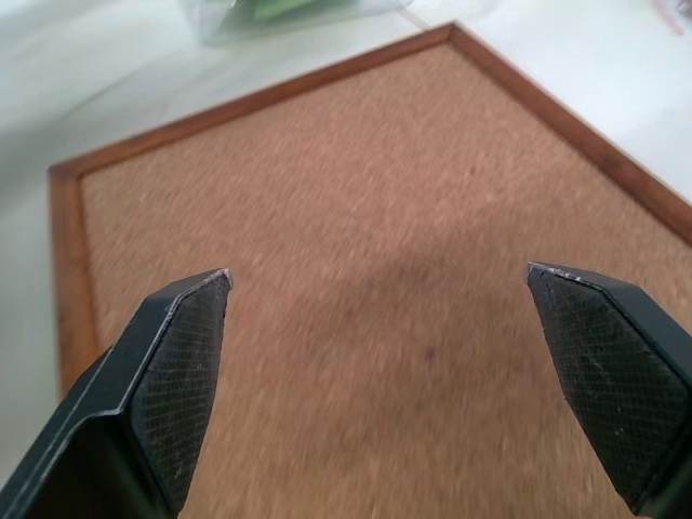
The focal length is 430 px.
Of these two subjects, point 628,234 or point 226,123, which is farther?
point 226,123

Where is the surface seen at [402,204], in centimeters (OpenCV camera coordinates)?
(3.2, -2.8, 21.9)

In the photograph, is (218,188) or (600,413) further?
(218,188)

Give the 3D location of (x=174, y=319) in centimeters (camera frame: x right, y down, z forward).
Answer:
(-2.8, 1.0, 7.1)

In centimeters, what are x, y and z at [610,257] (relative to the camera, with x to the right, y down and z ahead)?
(12.0, 0.0, 18.8)

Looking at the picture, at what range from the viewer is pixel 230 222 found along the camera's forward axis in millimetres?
225

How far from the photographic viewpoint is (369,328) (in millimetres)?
182

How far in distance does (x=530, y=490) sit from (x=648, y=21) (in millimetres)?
326

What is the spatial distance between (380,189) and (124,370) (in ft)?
0.596

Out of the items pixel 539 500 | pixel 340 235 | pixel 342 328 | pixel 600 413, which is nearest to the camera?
pixel 600 413

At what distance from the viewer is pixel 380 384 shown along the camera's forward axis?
0.168m

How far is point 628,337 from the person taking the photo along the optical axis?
67mm

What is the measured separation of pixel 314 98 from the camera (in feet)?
0.912

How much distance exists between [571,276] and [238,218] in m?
0.176

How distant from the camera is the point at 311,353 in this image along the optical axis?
7.03 inches

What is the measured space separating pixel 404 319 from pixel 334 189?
8.5 cm

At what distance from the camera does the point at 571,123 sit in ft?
0.775

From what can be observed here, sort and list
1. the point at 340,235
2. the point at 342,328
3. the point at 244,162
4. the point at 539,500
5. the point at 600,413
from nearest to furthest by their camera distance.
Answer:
the point at 600,413 → the point at 539,500 → the point at 342,328 → the point at 340,235 → the point at 244,162

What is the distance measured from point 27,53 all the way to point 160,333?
44.4 cm

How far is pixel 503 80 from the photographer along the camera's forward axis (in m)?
0.268

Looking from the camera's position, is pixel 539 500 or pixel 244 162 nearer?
pixel 539 500

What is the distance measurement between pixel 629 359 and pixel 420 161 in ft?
0.599

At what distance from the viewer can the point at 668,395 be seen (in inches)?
2.35
